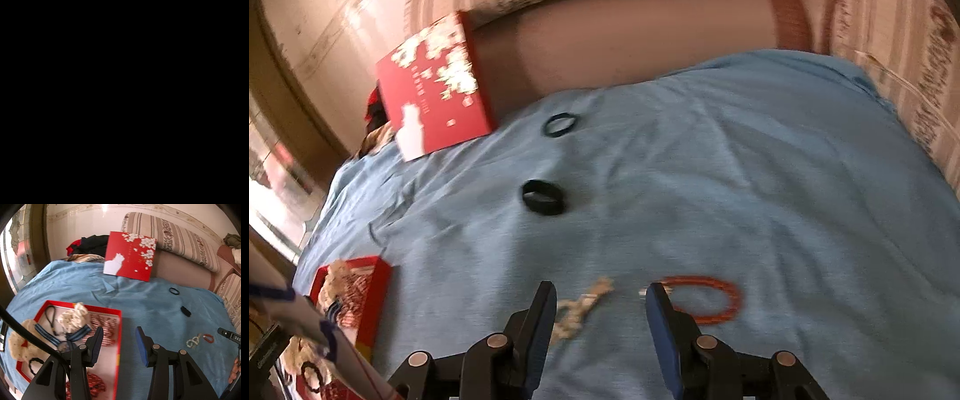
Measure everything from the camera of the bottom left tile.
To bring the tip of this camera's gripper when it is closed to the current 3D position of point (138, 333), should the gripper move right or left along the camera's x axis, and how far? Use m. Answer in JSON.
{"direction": "right", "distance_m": 0.022}

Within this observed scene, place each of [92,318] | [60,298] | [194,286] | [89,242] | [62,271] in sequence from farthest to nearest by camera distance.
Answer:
[89,242]
[194,286]
[62,271]
[60,298]
[92,318]

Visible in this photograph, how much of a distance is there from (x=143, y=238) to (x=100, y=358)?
1.611ft

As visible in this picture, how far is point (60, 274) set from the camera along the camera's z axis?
0.424 meters

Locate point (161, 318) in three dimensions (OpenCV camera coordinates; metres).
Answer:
(0.133, 0.044, 0.278)

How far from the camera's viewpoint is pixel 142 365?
0.577 feet

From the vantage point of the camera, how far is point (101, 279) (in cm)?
41.2

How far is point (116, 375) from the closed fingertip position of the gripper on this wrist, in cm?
9.6

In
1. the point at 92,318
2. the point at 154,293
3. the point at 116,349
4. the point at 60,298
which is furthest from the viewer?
the point at 154,293

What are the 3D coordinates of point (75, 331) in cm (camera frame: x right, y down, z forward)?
(-9.6, 5.8, 18.1)

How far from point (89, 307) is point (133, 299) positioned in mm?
149

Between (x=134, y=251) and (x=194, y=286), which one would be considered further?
(x=194, y=286)

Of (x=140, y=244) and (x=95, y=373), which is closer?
(x=95, y=373)

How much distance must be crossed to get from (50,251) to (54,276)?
68.0 centimetres

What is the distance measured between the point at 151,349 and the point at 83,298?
28.5cm

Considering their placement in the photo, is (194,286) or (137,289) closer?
(137,289)

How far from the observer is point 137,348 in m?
0.208

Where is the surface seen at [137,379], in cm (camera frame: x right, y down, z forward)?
(3.8, 16.1, 15.1)

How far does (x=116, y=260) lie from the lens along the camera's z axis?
412 millimetres

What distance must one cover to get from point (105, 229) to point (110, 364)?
2.885ft

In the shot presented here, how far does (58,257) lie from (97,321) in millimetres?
1091

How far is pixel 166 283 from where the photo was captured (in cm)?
45.5

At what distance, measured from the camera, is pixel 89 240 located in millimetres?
556

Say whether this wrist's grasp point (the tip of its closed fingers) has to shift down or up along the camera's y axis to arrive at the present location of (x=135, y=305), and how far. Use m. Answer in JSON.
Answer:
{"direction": "up", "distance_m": 0.032}

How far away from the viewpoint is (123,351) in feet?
0.656

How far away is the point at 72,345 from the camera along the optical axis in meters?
0.169

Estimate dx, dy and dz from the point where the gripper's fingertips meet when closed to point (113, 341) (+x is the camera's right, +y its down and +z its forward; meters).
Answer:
(-0.014, 0.046, 0.064)
